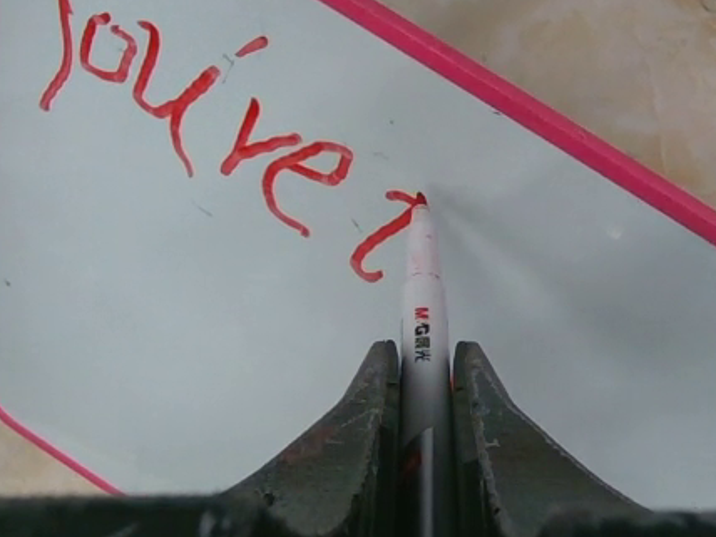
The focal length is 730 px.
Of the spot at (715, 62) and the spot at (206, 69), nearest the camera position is the spot at (206, 69).
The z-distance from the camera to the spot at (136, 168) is 24.2 centimeters.
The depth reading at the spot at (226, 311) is 26.1 centimeters.
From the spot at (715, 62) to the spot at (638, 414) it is 28.6 centimeters.
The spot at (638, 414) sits 20.4 centimeters from the camera.
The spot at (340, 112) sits 19.7 centimeters from the camera.
